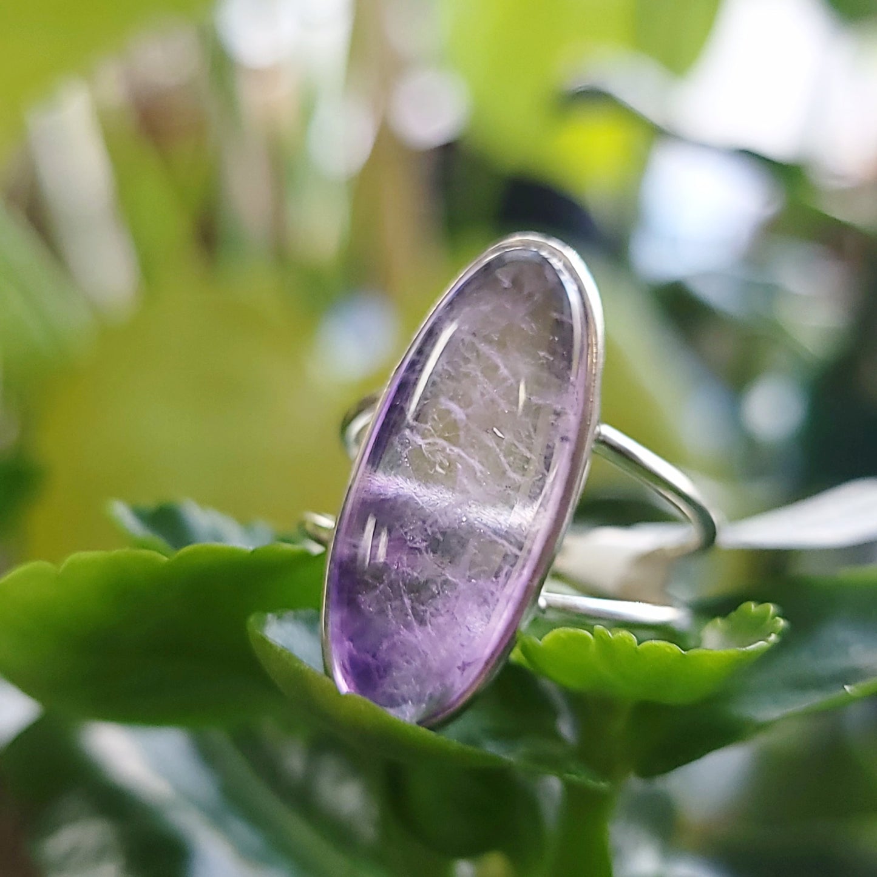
- What's the ring seen at (478, 486)'s width? Round it.
- 2 centimeters.
- What's the silver bezel setting seen at (581, 453)'s width? Round it.
- 1 centimeter.
- What depth does the camera see the green leaf seen at (463, 741) at? Round it.
- 7 centimeters.
- Estimate the camera's range to the silver bezel setting seen at (581, 453). Round it.
- 7 centimeters.
- Report the longest visible dimension of the sterling silver band seen at (624, 461). Round it.
- 2 centimeters.
- Could you work out the distance between the green leaf seen at (463, 741) and the sterling silver band seen at (624, 461)? Round it.
- 2 centimeters.
